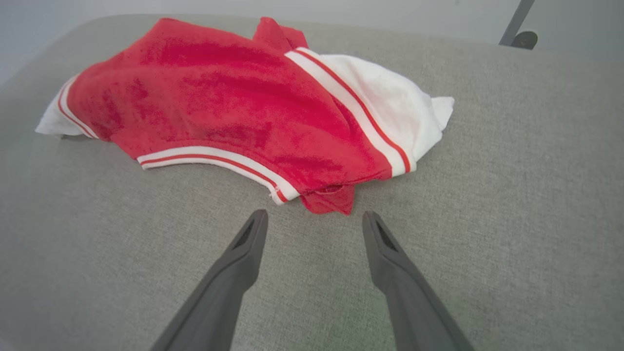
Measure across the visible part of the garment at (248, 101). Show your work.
Actual size: about 13.4 cm
Endpoints: (231, 169), (270, 19)
Size in the image = sqrt((270 - 231)^2 + (169 - 19)^2) = 155 px
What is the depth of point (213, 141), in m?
0.20
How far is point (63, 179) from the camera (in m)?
0.25
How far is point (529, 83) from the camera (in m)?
0.24
